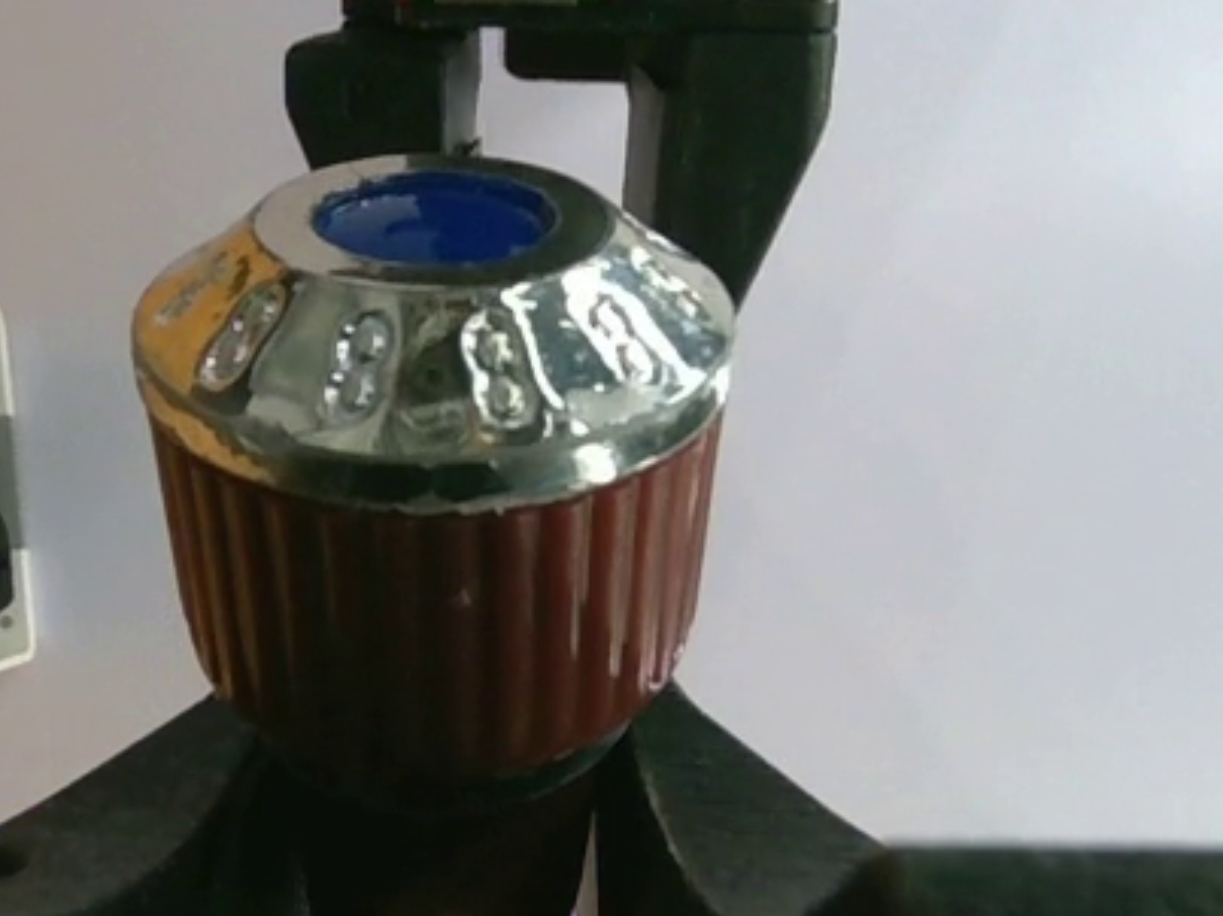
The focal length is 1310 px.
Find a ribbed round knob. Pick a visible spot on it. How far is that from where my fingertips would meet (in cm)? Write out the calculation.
Where the fingertips would meet: at (466, 618), depth ≈ 14.9 cm
Ribbed round knob: at (438, 347), depth ≈ 7.6 cm
Forward = object depth − fingertip depth = 7.6 − 14.9 = -7.3 cm
Right of the fingertips ≈ 0.1 cm
Down from the fingertips ≈ -2.5 cm
Total distance = √(forward² + right² + down²) = √((-7.3)² + 0.1² + (-2.5)²) = 7.7 cm
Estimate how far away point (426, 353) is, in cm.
7.6
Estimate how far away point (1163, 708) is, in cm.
84.0
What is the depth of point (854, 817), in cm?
81.2
